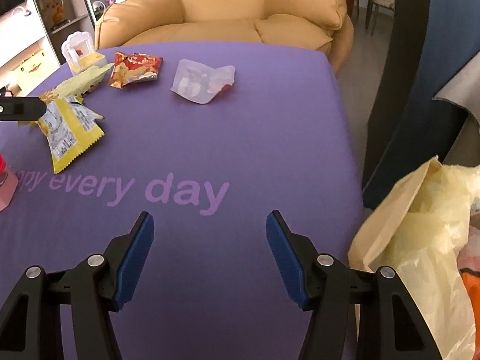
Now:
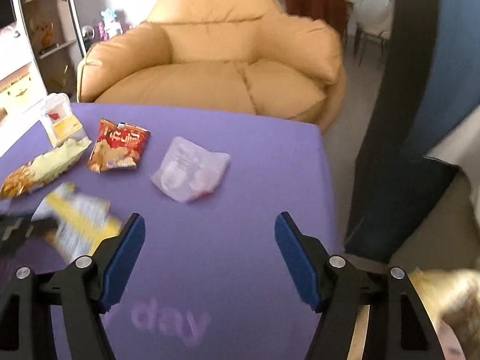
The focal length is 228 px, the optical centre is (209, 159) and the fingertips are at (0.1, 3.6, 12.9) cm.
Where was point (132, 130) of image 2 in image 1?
[147, 56]
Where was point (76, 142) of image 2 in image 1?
[99, 67]
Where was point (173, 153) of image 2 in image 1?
[182, 72]
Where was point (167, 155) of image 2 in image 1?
[177, 74]
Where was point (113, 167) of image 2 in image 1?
[134, 81]
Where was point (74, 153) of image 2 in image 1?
[97, 74]
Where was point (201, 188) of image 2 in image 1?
[216, 90]
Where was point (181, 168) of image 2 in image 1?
[194, 82]
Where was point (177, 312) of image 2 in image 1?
[195, 183]
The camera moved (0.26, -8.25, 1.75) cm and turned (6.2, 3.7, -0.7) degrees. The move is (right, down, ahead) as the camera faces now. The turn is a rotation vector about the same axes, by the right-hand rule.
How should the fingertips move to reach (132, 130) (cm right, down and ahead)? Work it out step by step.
Same point in image 1: (147, 56)
Lens distortion: too large to triangulate
Depth ~ 29.2 cm
Right of the camera ~ -10.3 cm
Down from the camera ~ -3.9 cm
From the fingertips = (right, down, depth) - fingertips = (-10.3, -3.9, 29.2) - (0.1, 3.6, 12.9) = (-10.4, -7.5, 16.3) cm
Would closing now pinch that exact spot? no
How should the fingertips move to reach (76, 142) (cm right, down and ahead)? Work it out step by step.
Same point in image 1: (99, 67)
Lens distortion: too large to triangulate
Depth ~ 27.1 cm
Right of the camera ~ -18.1 cm
Down from the camera ~ -2.4 cm
From the fingertips = (right, down, depth) - fingertips = (-18.1, -2.4, 27.1) - (0.1, 3.6, 12.9) = (-18.2, -6.0, 14.2) cm
Would closing now pinch that exact spot? no
